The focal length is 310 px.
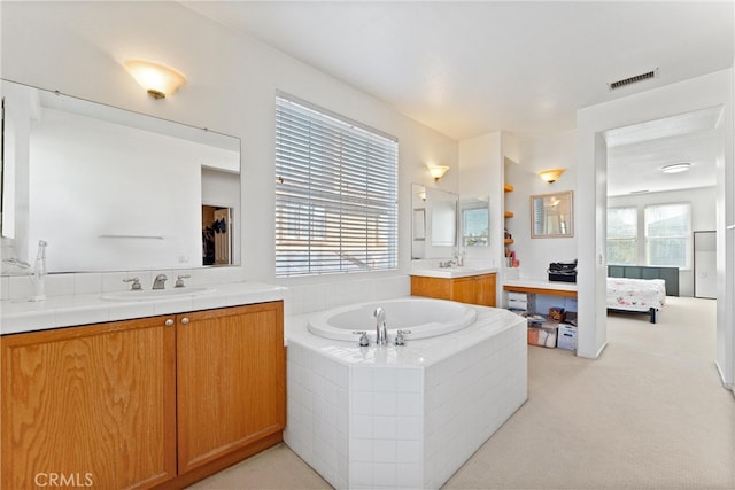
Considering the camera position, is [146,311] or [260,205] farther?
[260,205]

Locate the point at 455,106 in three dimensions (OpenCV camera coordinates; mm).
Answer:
(922, -1459, 3305)

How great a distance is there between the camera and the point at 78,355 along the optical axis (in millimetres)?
1201

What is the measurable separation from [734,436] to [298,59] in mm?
3842

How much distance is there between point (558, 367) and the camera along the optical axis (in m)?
2.99

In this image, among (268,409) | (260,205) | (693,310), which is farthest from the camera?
(693,310)

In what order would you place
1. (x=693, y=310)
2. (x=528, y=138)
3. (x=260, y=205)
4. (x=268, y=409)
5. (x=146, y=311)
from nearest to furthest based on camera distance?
(x=146, y=311)
(x=268, y=409)
(x=260, y=205)
(x=528, y=138)
(x=693, y=310)

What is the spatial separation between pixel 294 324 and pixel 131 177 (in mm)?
1308

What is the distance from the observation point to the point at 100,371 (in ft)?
4.08

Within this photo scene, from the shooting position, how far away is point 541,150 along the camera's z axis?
427cm

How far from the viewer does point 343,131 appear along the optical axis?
290cm

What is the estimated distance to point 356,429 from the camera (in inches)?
55.9

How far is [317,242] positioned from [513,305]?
284cm

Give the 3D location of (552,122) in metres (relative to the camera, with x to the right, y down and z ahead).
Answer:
(2.20, -1.46, 3.73)

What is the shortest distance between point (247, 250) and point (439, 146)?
284 centimetres

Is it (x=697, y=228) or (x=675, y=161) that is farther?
(x=697, y=228)

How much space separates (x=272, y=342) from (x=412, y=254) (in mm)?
2146

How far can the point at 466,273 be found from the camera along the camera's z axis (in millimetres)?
3459

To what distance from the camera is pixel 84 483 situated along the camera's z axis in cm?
121

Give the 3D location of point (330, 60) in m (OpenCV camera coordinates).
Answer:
(-0.30, -1.47, 2.49)

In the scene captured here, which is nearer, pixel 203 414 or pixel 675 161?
pixel 203 414

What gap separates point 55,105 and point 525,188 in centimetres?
473

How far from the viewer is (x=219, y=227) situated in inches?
81.8
